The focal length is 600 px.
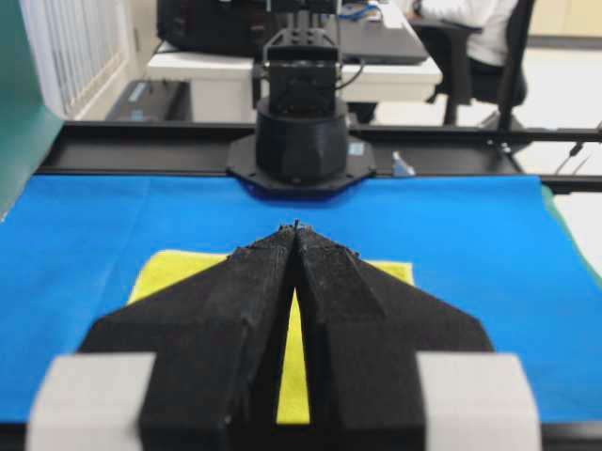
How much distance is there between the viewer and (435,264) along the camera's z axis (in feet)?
2.128

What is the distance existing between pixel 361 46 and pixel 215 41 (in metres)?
0.339

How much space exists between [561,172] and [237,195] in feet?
1.532

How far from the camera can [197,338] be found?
77 mm

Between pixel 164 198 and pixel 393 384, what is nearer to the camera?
pixel 393 384

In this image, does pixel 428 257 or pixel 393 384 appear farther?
pixel 428 257

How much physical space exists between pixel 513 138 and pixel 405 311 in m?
0.923

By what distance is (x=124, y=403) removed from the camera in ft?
0.219

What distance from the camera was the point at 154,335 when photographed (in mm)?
77

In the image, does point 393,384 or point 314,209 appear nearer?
point 393,384

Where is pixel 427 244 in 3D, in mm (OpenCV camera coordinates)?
(156, 26, 682)

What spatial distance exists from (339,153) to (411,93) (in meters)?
0.619

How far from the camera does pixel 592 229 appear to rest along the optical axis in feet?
2.350

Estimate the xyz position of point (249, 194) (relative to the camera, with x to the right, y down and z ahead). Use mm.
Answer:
(-53, -36, 780)

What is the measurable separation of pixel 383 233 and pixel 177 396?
0.645 metres

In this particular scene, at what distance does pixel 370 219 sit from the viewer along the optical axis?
28.70 inches

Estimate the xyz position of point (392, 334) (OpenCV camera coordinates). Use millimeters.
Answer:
(13, 15, 78)

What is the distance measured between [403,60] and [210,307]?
1332mm

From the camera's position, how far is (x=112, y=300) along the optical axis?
0.591 meters

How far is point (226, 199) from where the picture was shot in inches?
30.19

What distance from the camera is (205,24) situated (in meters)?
1.374
